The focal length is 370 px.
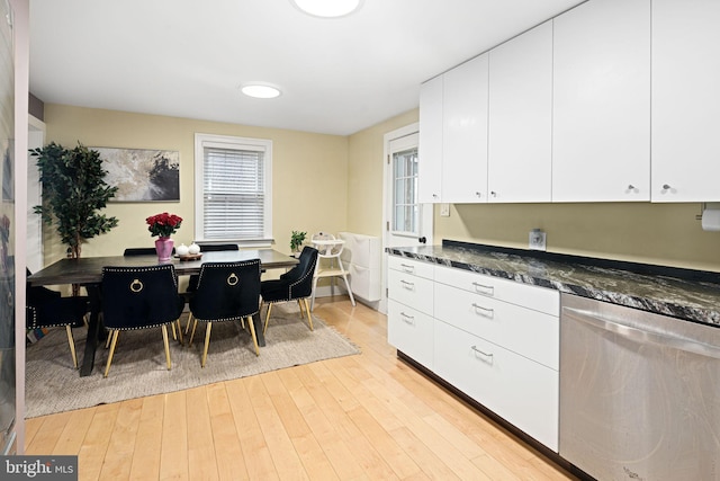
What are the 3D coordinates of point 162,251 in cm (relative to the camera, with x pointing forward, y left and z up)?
(337, 181, -10)

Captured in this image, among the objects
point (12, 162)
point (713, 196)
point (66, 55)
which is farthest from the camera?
point (66, 55)

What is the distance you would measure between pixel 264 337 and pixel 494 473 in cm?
239

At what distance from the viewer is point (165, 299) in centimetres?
279

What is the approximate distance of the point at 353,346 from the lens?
3400 mm

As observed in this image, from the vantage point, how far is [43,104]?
3836 mm

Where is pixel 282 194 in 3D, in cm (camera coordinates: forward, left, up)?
(507, 106, 64)

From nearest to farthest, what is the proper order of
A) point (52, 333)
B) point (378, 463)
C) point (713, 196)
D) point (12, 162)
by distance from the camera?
1. point (12, 162)
2. point (713, 196)
3. point (378, 463)
4. point (52, 333)

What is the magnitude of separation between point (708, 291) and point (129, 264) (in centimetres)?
383

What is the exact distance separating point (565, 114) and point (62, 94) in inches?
172

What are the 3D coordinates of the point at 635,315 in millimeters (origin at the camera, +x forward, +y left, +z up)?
(1436, -1072, -294)

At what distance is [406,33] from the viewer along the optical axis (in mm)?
2318

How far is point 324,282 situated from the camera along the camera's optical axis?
5363 mm

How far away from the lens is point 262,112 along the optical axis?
418cm

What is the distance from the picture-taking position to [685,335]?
129cm

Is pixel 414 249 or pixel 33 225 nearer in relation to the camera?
pixel 414 249

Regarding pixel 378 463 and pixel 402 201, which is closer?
pixel 378 463

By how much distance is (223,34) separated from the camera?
237 cm

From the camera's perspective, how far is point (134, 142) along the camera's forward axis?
13.8 ft

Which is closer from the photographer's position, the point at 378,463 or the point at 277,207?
the point at 378,463

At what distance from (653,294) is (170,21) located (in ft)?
9.43

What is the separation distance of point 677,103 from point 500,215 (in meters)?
1.39

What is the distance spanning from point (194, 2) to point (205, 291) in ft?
6.32
